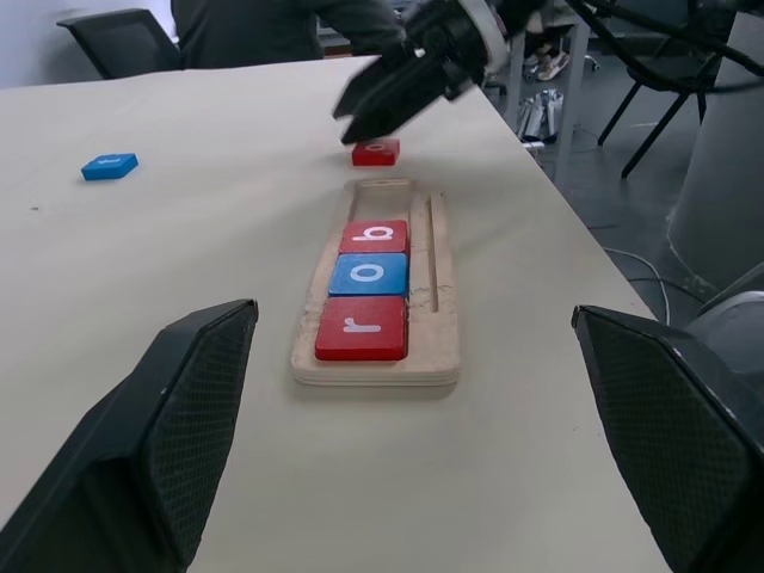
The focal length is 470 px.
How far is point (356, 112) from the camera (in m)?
0.30
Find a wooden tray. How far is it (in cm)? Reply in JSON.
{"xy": [431, 364], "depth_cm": 16.0}
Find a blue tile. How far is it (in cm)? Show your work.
Pixel: (362, 275)
Edges: (333, 275), (407, 275)
Size in the image = 407 - 333 = 74 px
Real size ≈ 3.2 cm
Depth = focal length · real size / size in the image = 470 · 3.2 / 74 = 20.3 cm
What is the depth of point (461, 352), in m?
0.17
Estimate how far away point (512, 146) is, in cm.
33.6
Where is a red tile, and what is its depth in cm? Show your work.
Pixel: (362, 327)
Edges: (319, 328), (406, 328)
Size in the image = 406 - 319 = 87 px
Real size ≈ 3.2 cm
Depth = focal length · real size / size in the image = 470 · 3.2 / 87 = 17.3 cm
